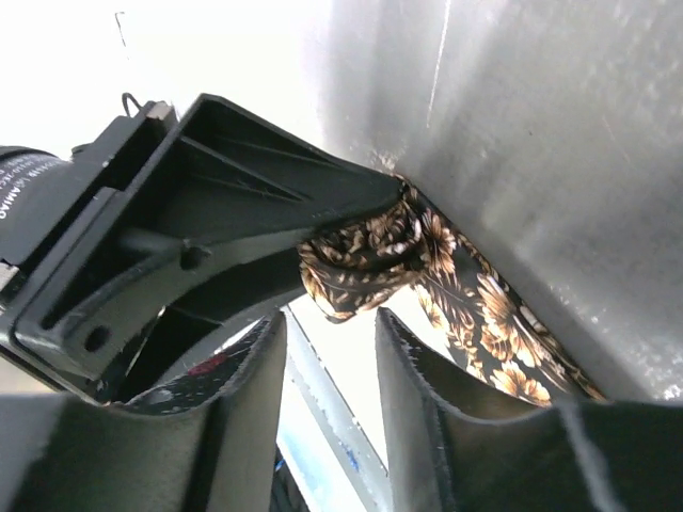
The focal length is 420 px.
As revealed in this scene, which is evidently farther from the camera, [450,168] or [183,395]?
[450,168]

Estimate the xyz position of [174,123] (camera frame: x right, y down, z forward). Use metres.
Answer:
(-0.060, -0.049, 0.149)

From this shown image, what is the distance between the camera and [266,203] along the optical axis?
141 mm

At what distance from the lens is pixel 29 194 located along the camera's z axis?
0.125m

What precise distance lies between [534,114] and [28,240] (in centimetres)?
13.4

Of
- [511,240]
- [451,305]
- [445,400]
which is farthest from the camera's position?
[451,305]

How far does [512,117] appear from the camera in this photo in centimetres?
11.0

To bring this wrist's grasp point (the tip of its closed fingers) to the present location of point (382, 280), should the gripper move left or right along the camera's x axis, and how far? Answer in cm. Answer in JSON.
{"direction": "right", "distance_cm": 1.9}

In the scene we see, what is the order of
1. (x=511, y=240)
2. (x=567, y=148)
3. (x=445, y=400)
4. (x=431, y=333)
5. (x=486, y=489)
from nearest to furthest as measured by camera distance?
1. (x=486, y=489)
2. (x=445, y=400)
3. (x=567, y=148)
4. (x=511, y=240)
5. (x=431, y=333)

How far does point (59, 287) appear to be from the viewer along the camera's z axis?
0.334 ft

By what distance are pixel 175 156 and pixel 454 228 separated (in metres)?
0.097

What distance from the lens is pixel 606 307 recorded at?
0.349 feet

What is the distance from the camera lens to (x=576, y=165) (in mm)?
100

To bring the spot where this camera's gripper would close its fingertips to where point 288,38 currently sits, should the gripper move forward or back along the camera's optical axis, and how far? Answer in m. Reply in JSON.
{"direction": "forward", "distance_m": 0.051}

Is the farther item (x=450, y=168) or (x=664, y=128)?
(x=450, y=168)

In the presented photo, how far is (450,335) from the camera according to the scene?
0.164m

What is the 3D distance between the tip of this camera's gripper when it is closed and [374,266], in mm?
25

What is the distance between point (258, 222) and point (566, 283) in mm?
93

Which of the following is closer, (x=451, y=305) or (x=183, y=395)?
(x=183, y=395)

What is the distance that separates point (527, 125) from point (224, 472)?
104 millimetres

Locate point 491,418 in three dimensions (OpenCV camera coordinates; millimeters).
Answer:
(22, 24, 62)

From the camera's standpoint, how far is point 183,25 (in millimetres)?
348

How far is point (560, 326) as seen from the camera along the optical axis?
4.79 inches

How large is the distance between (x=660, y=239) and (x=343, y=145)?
0.435 feet

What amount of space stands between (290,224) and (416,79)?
0.205ft

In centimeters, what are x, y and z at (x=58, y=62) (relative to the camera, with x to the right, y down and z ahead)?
(-44.9, -31.3, 65.5)

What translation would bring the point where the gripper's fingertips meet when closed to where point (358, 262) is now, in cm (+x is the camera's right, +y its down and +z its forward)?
(1.0, -1.9, 0.7)
